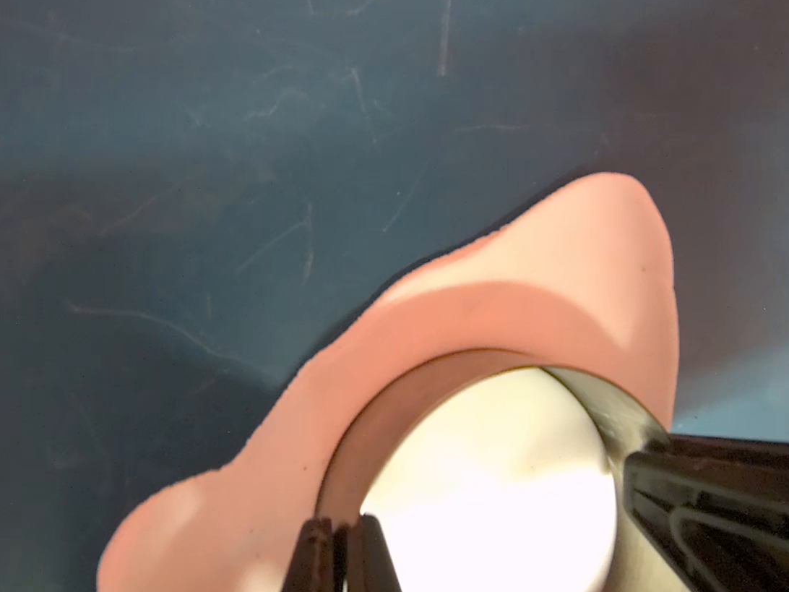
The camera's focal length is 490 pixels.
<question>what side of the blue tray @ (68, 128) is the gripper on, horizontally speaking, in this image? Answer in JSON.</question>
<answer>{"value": "right"}</answer>
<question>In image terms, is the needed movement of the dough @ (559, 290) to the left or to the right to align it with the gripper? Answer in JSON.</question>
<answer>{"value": "left"}</answer>
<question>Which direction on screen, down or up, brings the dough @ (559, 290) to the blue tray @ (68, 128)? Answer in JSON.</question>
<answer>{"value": "up"}</answer>
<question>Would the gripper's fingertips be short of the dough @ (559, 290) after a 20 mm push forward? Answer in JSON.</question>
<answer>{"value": true}</answer>
